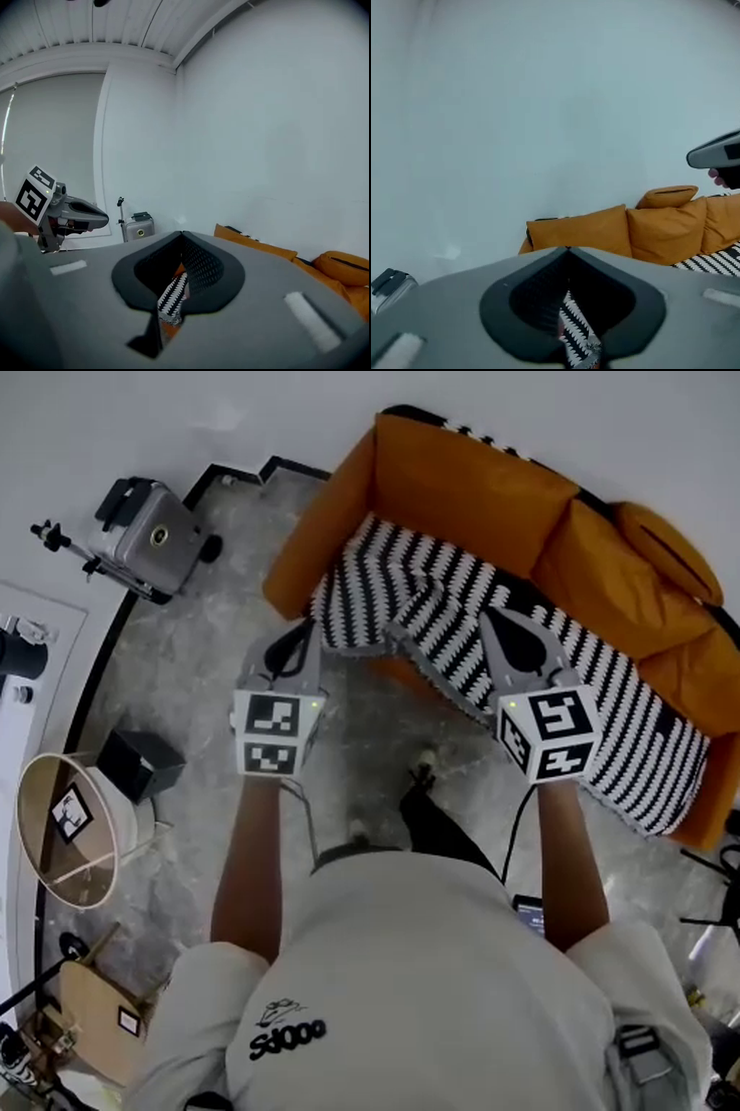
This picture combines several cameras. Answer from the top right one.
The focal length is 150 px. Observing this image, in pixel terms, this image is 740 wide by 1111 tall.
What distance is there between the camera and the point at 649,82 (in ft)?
2.37

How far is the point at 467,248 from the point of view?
1.06 metres

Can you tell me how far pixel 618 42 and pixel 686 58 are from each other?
53.0cm

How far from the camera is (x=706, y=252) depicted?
66.8 centimetres

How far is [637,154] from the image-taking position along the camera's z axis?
32.68 inches

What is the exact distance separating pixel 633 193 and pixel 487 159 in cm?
93.7

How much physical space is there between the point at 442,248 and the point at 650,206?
1569mm

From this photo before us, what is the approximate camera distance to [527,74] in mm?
780

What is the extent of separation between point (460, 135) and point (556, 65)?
29.13 inches

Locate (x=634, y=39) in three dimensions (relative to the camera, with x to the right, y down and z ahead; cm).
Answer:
(48.8, -94.1, 66.0)

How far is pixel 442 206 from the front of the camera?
1.01m

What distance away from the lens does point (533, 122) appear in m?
0.84

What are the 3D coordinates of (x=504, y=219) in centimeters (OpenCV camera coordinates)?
(-33.8, 23.1, 98.9)

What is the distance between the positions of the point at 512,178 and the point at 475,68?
76.8cm

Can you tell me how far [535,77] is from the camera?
0.78 m

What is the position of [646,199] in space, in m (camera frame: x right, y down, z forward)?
(0.518, 0.089, 0.776)

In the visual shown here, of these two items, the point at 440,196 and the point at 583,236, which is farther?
the point at 440,196

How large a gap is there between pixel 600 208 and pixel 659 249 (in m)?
0.43

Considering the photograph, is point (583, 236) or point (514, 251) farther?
point (514, 251)

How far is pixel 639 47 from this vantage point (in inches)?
26.42
